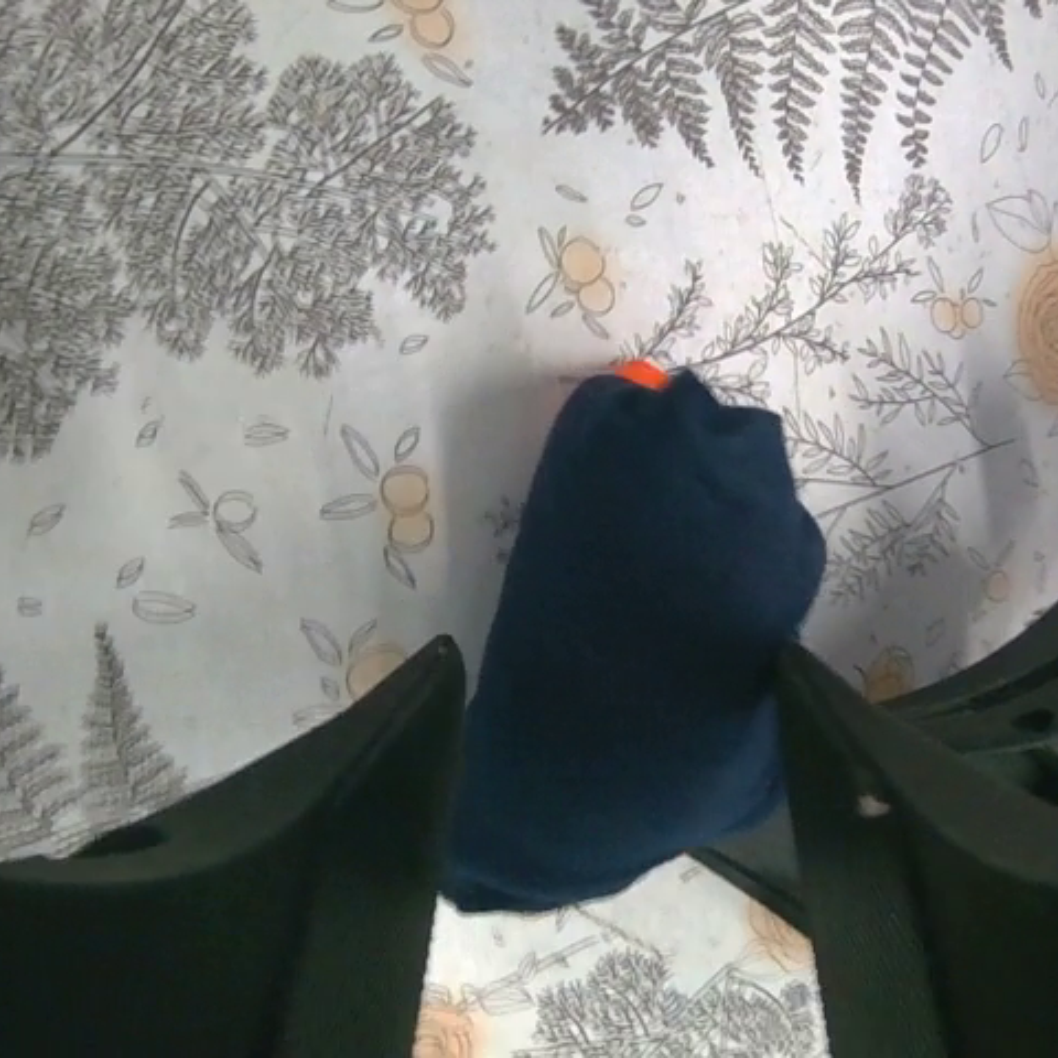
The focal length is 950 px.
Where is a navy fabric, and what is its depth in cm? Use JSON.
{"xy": [662, 583], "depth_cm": 14.6}
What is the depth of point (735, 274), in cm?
21.8
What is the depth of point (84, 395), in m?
0.16
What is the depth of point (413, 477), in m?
0.19
